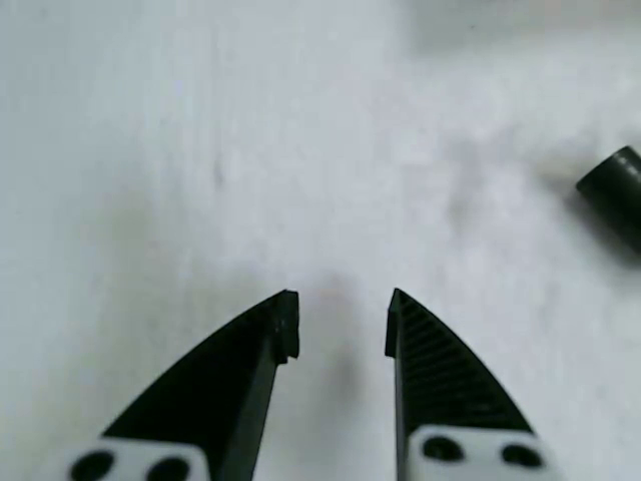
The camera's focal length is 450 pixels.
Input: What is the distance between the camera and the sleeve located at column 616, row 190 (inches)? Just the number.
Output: 4.9
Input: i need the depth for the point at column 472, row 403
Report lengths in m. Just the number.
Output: 0.088
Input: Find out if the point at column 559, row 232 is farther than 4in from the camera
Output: Yes
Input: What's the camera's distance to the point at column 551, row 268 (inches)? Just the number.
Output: 5.5
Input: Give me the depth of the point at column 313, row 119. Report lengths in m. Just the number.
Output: 0.173
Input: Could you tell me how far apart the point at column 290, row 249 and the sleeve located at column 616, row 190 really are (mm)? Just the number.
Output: 101
